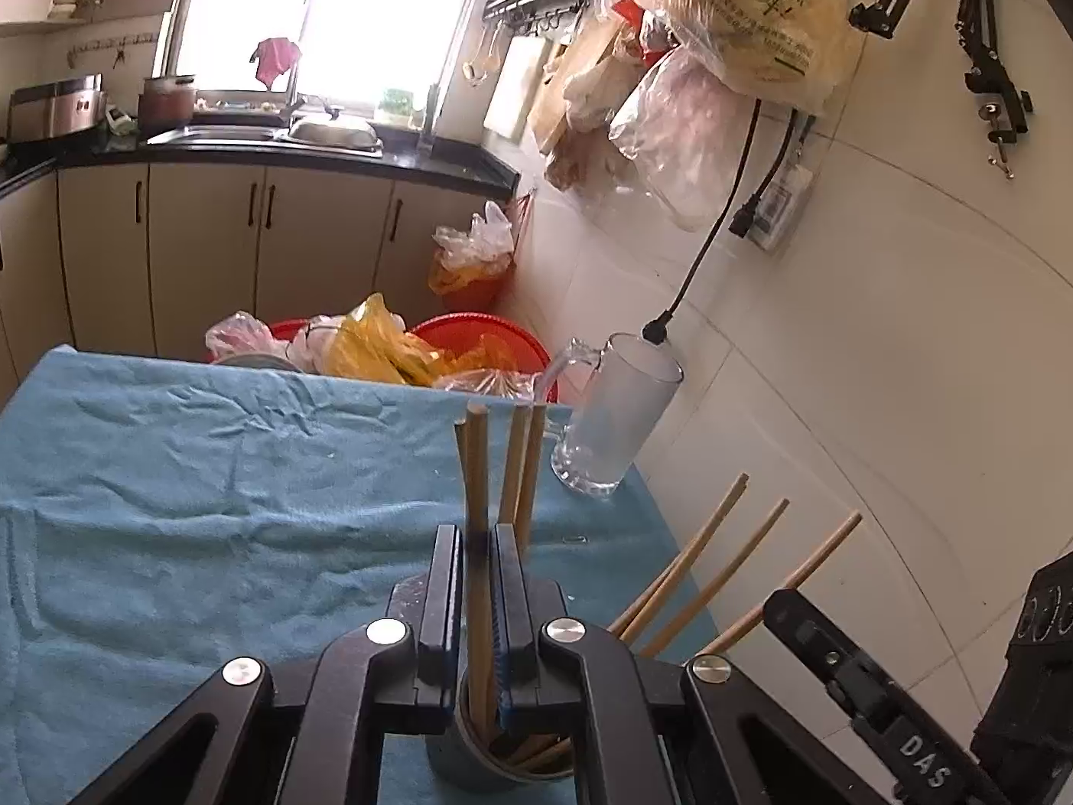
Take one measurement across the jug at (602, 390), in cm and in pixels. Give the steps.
True size ≈ 16.1 cm
Edge pixels: (553, 470), (637, 335)
Size in the image = √((637 - 553)² + (470 - 335)²) = 159 px
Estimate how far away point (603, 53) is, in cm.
64.8
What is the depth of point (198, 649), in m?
0.238
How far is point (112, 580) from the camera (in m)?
0.244
